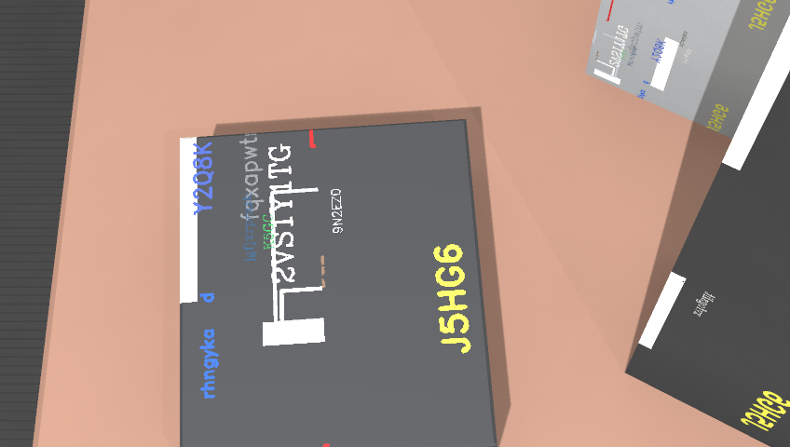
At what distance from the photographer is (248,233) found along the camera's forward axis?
32.5 cm

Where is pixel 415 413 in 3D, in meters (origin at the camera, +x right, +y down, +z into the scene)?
(0.005, 0.044, 0.306)

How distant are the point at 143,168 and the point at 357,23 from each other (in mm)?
74

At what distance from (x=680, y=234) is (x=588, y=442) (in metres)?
0.063

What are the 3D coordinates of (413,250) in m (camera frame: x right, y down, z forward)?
(0.004, 0.007, 0.322)

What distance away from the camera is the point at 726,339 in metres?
0.288

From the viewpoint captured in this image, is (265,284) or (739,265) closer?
(739,265)

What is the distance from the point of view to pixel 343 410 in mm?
306

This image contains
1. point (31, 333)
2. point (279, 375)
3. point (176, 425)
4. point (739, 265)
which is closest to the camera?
point (739, 265)

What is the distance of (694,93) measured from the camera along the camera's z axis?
13.94 inches

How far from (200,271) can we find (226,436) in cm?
4.1

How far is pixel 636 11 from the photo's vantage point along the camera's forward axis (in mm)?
335

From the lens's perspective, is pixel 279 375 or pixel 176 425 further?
pixel 176 425

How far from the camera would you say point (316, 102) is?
0.372 metres

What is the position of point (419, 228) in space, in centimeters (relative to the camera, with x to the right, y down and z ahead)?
(0.6, 0.1, 32.4)

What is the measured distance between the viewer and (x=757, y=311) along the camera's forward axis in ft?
0.881

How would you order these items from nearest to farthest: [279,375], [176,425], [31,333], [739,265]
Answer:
[739,265], [279,375], [176,425], [31,333]

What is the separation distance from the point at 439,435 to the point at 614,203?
0.091 m

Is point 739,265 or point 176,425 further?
point 176,425

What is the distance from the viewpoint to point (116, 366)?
343mm

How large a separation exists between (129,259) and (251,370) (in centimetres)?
6.2

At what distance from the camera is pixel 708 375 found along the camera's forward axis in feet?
1.021

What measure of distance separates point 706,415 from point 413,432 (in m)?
0.080
